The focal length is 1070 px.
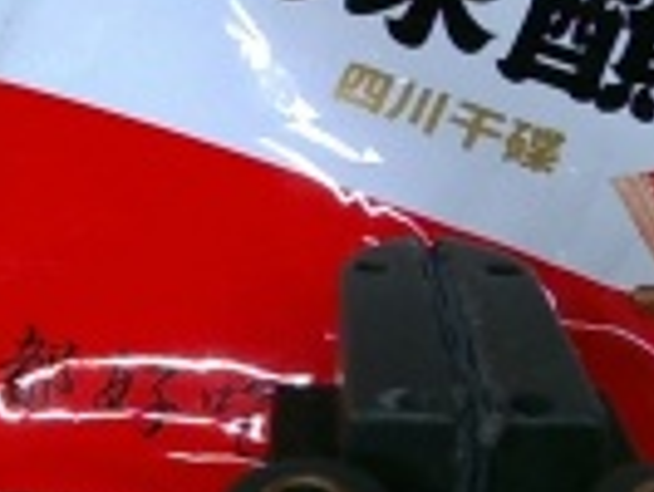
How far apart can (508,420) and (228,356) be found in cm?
4.8

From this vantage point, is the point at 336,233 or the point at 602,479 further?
the point at 336,233

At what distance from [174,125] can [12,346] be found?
0.031 m

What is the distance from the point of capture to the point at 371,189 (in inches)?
4.67

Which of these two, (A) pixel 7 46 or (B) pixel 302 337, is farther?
(A) pixel 7 46

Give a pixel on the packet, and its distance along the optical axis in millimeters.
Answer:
[558,27], 127 millimeters

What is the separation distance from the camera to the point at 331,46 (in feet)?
0.414

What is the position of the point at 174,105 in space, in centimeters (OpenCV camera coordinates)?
(-1.8, -1.6, 12.6)

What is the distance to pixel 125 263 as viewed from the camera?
120mm

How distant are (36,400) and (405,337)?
2.07 inches

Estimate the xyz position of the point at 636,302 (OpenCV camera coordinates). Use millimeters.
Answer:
(33, 6, 113)

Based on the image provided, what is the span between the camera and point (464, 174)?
0.118m

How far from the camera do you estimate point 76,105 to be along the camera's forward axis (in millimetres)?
128

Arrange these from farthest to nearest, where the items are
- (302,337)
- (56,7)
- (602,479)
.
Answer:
1. (56,7)
2. (302,337)
3. (602,479)

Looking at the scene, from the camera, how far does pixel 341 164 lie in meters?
0.120

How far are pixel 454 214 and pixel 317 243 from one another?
0.015m

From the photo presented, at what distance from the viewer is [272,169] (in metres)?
0.121

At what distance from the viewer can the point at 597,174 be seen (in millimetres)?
118
